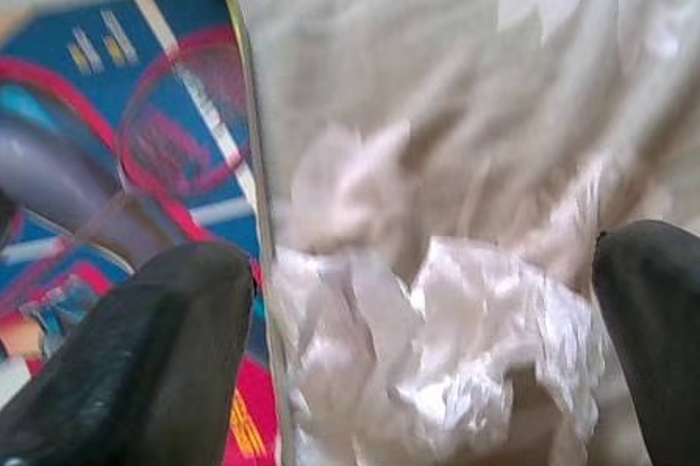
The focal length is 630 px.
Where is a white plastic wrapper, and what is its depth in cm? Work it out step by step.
Location: (399, 388)
Edge pixels: (289, 394), (600, 372)
Size in the image = sqrt((600 - 289)^2 + (394 - 372)^2) = 312 px
True size ≈ 8.0 cm
Distance = focal length * true size / size in the image = 630 * 8.0 / 312 = 16.2 cm
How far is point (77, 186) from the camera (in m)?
0.179
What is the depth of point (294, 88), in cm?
20.0
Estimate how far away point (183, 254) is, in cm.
8.5
